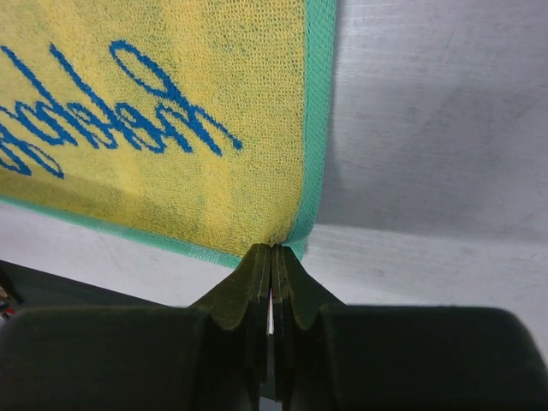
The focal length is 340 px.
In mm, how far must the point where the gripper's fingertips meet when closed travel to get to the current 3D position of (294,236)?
15

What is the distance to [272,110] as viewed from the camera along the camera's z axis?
0.409 feet

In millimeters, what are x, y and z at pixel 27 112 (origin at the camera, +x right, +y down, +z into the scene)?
(-122, -46, 166)

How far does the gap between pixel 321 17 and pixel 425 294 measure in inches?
5.31

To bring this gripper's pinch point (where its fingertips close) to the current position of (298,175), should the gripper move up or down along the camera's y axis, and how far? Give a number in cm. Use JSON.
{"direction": "up", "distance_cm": 3.1}

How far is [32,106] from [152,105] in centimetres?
7.2

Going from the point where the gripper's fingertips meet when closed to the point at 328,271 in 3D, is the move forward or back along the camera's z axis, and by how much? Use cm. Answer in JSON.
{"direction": "forward", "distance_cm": 2.9}

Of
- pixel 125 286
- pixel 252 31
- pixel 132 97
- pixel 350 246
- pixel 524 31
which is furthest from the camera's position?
pixel 125 286

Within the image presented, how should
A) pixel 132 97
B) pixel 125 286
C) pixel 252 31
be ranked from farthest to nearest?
pixel 125 286 → pixel 132 97 → pixel 252 31

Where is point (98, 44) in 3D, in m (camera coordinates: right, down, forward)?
(-0.067, -0.062, 0.129)

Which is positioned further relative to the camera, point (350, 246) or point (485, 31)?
point (350, 246)

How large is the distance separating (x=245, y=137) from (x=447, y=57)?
7.5 cm

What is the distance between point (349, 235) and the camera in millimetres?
157

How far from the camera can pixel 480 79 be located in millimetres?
99

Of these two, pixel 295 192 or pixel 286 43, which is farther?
pixel 295 192

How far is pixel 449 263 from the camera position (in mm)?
149

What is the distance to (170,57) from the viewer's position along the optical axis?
123 millimetres

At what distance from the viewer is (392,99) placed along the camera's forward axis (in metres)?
0.11

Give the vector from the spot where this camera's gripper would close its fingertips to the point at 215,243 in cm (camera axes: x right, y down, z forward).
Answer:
(-2.8, 0.2, 3.2)

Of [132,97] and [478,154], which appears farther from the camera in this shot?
[132,97]

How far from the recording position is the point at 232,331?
42 mm

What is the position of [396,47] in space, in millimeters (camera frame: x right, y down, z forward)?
(38, -48, 101)

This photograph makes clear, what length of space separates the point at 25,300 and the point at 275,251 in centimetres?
39.7

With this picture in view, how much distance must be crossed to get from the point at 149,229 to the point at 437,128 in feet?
0.52

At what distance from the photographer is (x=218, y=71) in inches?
4.79

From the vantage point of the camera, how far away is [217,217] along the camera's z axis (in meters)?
0.17

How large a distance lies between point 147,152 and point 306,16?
0.315 ft
